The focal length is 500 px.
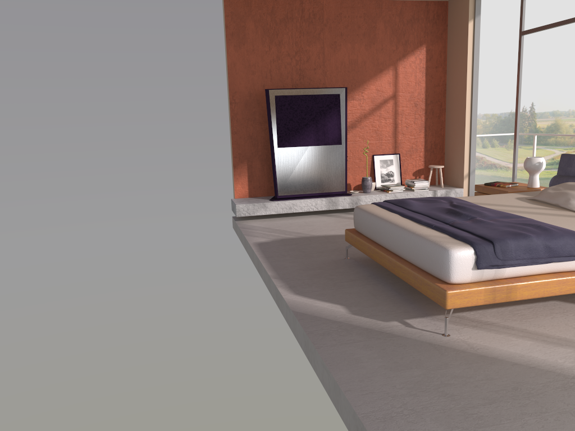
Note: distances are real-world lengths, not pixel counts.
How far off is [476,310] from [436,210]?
1018mm

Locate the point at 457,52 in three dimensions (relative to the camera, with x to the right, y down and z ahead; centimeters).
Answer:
(260, -249, 760)

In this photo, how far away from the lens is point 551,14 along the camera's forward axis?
21.1 metres

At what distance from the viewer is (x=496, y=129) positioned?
2284 cm

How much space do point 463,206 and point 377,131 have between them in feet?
12.5

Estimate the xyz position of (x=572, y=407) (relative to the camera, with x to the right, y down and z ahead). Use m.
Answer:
(1.38, 0.93, 2.41)

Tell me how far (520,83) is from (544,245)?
398 centimetres

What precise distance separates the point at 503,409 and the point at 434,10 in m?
6.83

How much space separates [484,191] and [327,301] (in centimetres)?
292

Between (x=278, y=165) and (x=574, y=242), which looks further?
(x=278, y=165)

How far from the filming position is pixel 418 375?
2.76 m

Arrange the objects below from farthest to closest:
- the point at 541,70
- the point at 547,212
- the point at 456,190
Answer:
the point at 541,70
the point at 456,190
the point at 547,212

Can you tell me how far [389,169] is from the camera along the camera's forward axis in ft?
26.1

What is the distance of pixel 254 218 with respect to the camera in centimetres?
737

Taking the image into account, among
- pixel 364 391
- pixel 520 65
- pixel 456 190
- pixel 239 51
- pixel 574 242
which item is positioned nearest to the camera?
pixel 364 391

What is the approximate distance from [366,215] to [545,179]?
2084 cm

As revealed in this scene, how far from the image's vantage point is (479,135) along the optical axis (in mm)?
7632

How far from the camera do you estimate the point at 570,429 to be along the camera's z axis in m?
2.24

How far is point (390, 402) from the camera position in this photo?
2511mm

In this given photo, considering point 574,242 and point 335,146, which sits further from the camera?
point 335,146

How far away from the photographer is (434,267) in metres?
3.40

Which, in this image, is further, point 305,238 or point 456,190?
point 456,190

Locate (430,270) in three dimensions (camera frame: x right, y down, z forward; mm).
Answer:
(994, 379, 3449)
